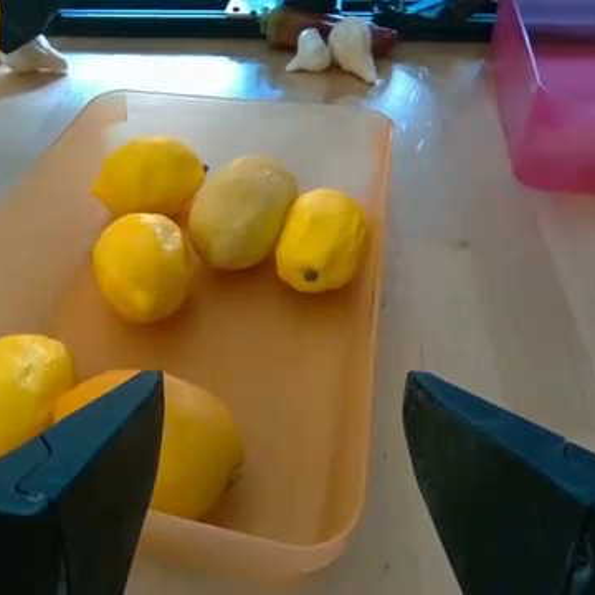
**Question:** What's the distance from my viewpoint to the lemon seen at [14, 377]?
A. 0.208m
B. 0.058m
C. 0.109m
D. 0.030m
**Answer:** A

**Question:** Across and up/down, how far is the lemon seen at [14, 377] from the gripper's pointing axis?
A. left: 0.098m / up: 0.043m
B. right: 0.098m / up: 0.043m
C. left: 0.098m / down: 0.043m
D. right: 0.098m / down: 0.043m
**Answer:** C

